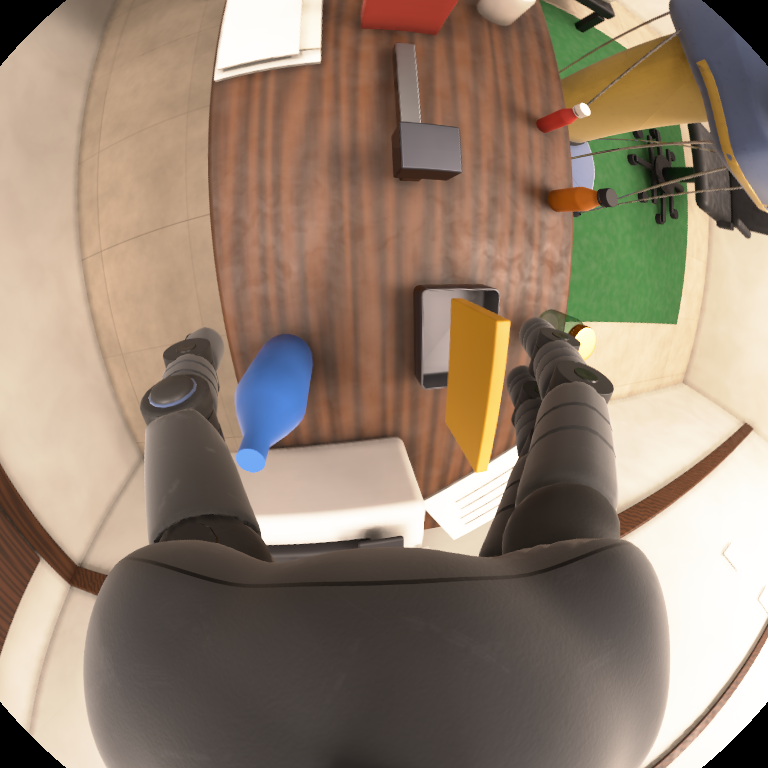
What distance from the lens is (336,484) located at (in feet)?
1.370

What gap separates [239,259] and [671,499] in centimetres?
166.8

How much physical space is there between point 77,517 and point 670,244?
3546 mm

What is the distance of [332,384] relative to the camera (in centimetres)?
47.4

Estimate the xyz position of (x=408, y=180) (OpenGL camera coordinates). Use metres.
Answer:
(0.034, 0.282, -0.349)

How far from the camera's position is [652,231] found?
1140mm

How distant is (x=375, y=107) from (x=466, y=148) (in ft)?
0.482

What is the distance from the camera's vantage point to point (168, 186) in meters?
0.792

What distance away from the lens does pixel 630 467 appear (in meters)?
1.073

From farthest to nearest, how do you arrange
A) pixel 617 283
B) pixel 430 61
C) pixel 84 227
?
pixel 617 283 → pixel 84 227 → pixel 430 61

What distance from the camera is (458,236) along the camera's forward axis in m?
0.401

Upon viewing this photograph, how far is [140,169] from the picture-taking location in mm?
717

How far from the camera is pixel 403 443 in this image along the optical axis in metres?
0.516

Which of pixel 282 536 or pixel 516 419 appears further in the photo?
pixel 282 536

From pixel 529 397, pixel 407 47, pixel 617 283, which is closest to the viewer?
pixel 529 397

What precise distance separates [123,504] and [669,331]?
11.604 feet

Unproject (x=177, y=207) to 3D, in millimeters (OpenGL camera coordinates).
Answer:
(-814, 695, -843)

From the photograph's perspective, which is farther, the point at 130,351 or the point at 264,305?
the point at 130,351

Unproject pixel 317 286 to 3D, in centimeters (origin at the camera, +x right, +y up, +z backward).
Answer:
(-9.4, 13.8, -40.4)

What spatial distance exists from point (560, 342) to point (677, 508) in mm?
1490

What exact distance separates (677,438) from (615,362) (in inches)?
25.55

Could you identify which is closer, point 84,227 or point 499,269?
point 499,269

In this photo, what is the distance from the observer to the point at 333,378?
0.469 metres
